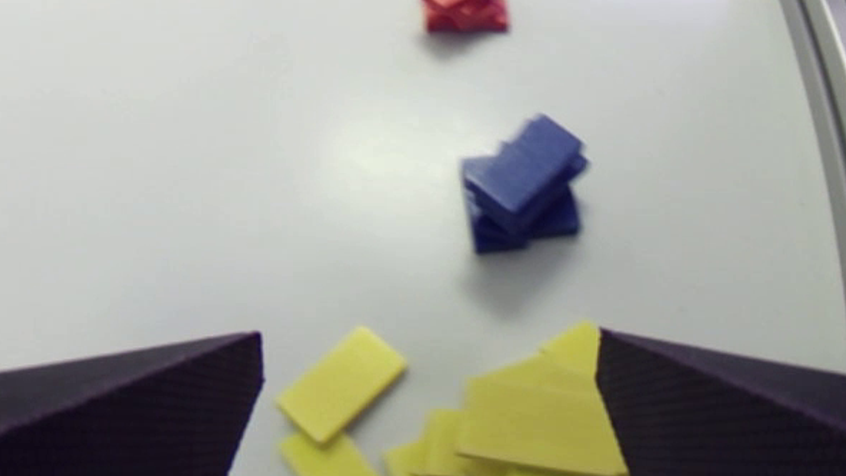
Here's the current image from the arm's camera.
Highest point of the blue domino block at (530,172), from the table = 1.4 inches
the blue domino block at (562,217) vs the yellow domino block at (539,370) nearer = the yellow domino block
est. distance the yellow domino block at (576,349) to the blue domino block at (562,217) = 2.1 inches
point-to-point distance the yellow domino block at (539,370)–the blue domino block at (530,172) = 2.8 inches
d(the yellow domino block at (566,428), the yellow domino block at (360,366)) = 2.9 inches
